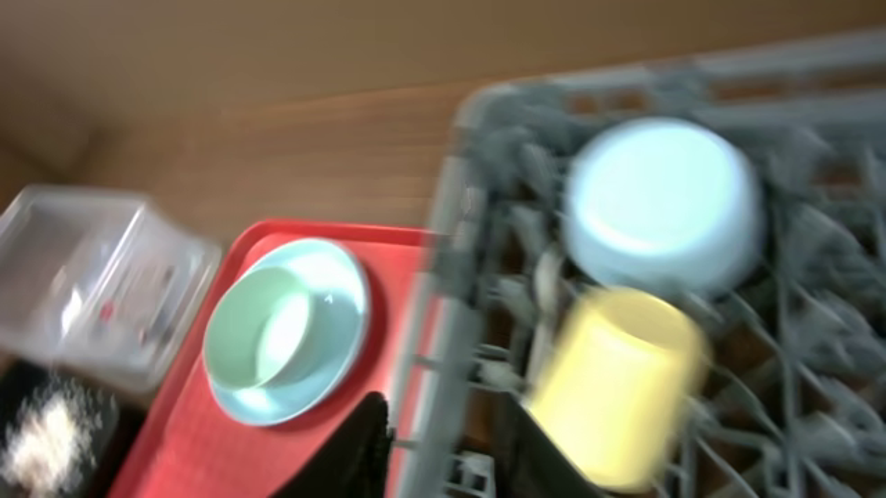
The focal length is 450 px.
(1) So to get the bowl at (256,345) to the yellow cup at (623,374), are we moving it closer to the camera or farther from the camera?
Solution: closer
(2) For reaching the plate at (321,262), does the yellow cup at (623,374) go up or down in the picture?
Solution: up
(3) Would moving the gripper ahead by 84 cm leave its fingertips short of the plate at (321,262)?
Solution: no
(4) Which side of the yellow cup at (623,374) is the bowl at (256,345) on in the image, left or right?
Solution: left
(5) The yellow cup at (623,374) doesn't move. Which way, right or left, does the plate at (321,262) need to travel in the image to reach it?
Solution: right
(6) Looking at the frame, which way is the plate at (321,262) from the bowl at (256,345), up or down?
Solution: up
